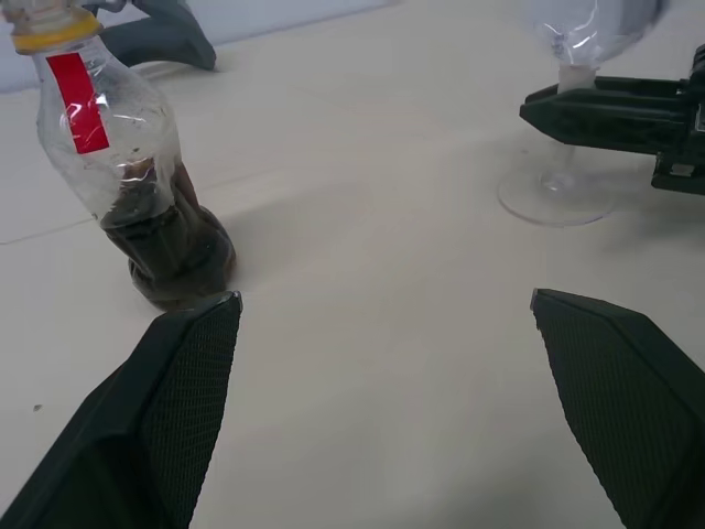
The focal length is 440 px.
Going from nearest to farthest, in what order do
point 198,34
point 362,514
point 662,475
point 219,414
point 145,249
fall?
point 662,475, point 219,414, point 362,514, point 145,249, point 198,34

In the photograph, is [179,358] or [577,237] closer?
[179,358]

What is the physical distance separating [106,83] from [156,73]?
15.88 inches

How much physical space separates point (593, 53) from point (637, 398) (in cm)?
19.0

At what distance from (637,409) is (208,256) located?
0.673 ft

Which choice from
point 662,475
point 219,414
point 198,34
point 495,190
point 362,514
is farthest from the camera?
point 198,34

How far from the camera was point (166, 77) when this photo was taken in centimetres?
49.7

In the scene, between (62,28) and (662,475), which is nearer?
(662,475)

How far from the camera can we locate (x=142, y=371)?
0.209 ft

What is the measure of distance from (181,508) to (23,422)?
18.0cm

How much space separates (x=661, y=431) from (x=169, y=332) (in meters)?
0.077

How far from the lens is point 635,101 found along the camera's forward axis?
0.209m

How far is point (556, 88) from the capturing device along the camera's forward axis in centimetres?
23.3

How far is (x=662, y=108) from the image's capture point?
8.00 inches

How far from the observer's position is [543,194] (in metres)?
0.268

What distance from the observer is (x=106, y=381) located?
0.210 ft

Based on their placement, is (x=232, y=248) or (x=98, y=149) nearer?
(x=98, y=149)

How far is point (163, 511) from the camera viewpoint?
0.204ft

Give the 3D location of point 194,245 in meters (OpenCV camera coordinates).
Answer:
(-0.082, -0.010, 0.222)

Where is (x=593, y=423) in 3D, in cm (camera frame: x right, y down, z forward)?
(4.4, 2.9, 7.8)

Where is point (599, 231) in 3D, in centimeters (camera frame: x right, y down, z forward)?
(13.7, -1.9, 23.9)

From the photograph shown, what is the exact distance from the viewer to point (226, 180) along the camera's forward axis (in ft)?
1.055

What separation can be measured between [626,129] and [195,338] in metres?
0.228
